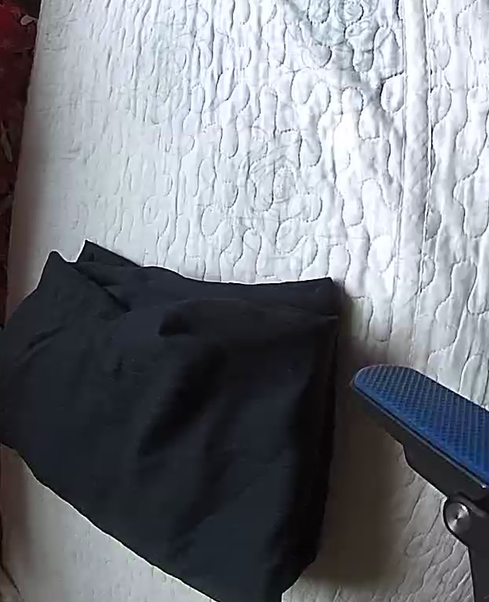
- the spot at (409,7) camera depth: 21.1 centimetres
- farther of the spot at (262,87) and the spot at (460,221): the spot at (262,87)
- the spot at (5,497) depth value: 54.1 centimetres
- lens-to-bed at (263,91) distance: 26.3 centimetres
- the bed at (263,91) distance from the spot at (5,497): 56.2 centimetres
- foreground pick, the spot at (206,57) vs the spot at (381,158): the spot at (381,158)
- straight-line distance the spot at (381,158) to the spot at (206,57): 14.4 centimetres
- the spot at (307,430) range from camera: 21.4 centimetres
